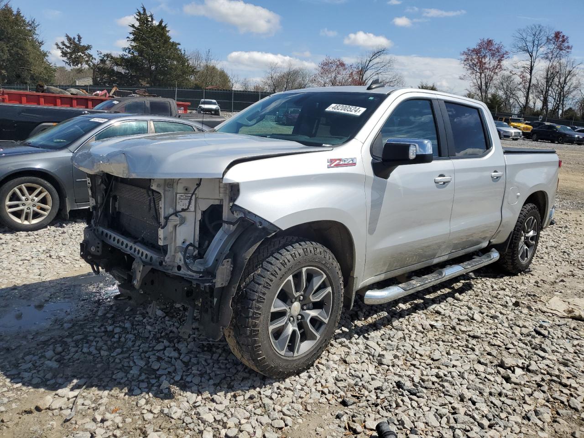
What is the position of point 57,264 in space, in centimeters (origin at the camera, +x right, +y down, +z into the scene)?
(-267, 52, 528)

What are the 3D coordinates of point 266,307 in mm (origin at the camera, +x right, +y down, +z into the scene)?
(-161, 553, 2891)

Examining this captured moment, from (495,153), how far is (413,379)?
2664mm

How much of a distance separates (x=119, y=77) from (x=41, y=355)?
51.3 m

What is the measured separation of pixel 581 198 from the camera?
1234cm

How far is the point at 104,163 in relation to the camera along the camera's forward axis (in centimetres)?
298

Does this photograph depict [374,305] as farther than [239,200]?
Yes

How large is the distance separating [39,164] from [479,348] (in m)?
5.96

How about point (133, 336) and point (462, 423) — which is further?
point (133, 336)

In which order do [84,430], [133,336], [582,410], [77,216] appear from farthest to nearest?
[77,216] > [133,336] > [582,410] > [84,430]

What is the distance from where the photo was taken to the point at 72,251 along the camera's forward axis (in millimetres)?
5730

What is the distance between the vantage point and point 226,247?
2783 millimetres

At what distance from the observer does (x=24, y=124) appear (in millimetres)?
8922

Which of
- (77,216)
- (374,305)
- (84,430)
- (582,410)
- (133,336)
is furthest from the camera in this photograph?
(77,216)

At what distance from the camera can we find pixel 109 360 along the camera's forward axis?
3.31 m

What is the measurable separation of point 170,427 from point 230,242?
112 cm

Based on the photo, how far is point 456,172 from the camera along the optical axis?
13.8ft

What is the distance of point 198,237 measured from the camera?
2.90 metres

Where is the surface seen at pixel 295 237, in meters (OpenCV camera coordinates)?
(0.02, 0.12, 3.10)

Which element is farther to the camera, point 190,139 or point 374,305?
point 374,305

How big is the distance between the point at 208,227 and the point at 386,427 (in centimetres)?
161

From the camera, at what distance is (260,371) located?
2994mm

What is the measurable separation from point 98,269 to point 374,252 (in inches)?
85.4
